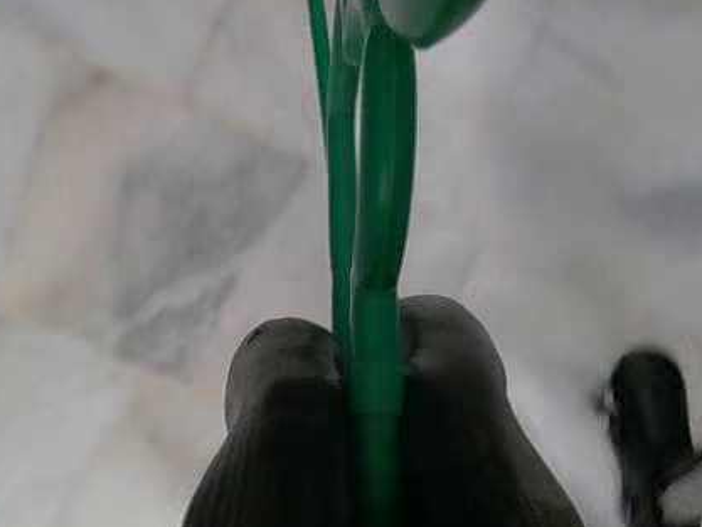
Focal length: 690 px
Can you tell how far the spot at pixel (179, 423) is from the camera? Answer in mm. Number only. Answer: 645
Can you tell how far the spot at pixel (201, 83) is from the camera? Answer in mm. Number only. Answer: 644
Can you tell how far the spot at pixel (669, 238) is from the camera? Answer in mm. Number only. Answer: 649
Can you tell how far the spot at pixel (288, 433) is from the camera? Answer in mm. Number only. Answer: 66
Can you tell how far the spot at pixel (169, 192) is from the camera? Answer in mm. Number only. Answer: 644
Can you tell how far the spot at pixel (696, 199) is from the camera? Answer in mm. Number only. Answer: 649
